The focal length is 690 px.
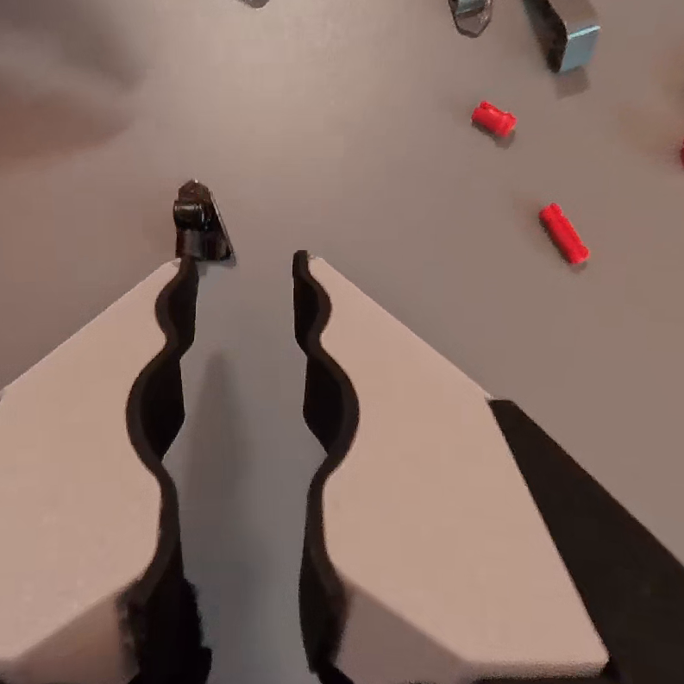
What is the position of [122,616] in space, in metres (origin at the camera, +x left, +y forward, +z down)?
(0.022, 0.066, 0.027)

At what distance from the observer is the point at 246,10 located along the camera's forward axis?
18.6 centimetres

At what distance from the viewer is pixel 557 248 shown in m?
0.179

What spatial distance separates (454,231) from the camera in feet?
0.588

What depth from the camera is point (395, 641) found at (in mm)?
69

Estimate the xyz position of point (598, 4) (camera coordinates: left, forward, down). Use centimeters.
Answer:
(-6.3, 18.6, -8.6)

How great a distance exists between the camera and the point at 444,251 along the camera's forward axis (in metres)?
0.178

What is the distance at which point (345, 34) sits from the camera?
0.185 meters

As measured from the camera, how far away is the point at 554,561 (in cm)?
7.6

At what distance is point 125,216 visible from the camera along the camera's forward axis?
17.9cm

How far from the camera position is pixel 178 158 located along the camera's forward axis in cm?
18.1
